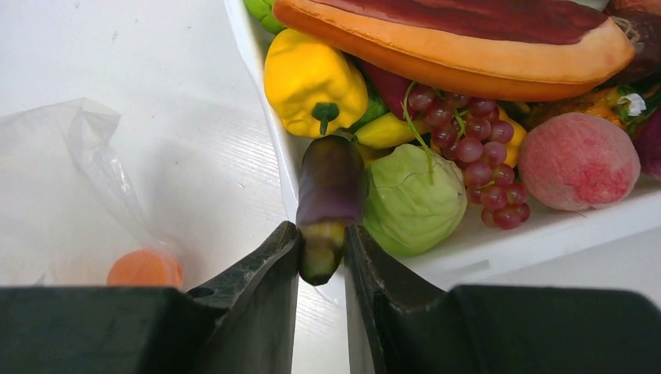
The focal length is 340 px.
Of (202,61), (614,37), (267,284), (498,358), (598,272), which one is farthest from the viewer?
(202,61)

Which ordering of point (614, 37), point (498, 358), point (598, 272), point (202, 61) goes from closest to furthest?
point (498, 358) → point (614, 37) → point (598, 272) → point (202, 61)

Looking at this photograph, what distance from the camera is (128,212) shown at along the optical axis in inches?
16.64

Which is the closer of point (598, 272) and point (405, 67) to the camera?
point (405, 67)

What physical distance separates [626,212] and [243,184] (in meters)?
0.36

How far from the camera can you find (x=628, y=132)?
26.1 centimetres

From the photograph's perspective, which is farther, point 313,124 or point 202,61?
point 202,61

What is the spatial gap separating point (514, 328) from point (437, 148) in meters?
0.27

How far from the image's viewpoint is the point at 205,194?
0.41 m

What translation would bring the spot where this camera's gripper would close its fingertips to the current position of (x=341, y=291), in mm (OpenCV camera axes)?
(12, 59, 95)

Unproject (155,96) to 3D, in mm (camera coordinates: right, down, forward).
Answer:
(-222, -115, 430)

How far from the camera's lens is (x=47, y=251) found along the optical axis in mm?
428

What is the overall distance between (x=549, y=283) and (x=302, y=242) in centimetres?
35.0

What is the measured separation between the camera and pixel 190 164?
41.9 cm

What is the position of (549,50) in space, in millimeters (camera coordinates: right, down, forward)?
(145, -89, 218)

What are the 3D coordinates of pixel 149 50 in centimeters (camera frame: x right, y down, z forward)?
(-23.3, -17.7, 43.6)

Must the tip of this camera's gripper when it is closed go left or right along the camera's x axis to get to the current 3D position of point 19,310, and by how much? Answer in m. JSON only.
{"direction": "left", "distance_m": 0.026}

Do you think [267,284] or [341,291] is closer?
[267,284]

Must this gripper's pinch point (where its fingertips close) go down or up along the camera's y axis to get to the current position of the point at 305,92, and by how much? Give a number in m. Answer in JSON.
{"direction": "up", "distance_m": 0.084}

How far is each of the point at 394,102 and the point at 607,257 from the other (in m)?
0.30

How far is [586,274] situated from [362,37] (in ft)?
1.17

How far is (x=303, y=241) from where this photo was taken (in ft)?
0.46

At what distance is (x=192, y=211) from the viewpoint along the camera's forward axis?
0.41m

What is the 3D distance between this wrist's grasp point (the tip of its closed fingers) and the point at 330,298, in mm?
116

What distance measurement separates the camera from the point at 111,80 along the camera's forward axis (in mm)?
438

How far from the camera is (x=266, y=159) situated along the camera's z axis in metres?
0.41

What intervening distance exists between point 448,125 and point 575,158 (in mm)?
85
